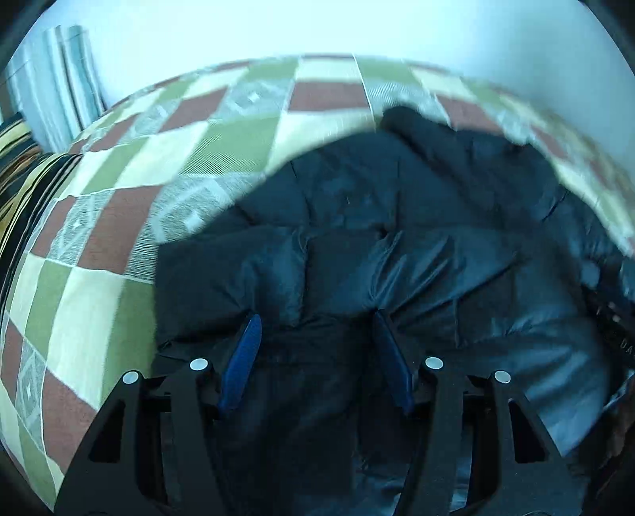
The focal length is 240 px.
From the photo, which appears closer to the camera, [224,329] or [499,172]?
[224,329]

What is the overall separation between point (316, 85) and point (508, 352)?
351 millimetres

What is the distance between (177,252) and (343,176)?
105 millimetres

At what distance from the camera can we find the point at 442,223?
0.397 feet

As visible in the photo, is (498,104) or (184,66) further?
(184,66)

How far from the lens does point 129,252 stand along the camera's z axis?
155 mm

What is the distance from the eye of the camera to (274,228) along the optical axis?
0.122m

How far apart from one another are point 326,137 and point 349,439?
8.91 inches

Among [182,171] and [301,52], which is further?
[301,52]

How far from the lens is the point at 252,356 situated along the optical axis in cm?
9.2

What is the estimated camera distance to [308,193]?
135mm

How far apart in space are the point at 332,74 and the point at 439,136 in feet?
0.797

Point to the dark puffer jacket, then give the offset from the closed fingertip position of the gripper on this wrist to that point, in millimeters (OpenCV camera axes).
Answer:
(397, 222), offset (42, -53, -6)

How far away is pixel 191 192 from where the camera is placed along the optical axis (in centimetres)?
18.3

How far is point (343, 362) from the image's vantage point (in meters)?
0.100

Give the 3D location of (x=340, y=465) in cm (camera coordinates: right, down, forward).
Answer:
(0.9, 8.5, 7.2)

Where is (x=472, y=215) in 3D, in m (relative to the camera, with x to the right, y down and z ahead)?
(0.093, -0.025, 0.124)

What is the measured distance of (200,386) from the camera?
6.3 centimetres
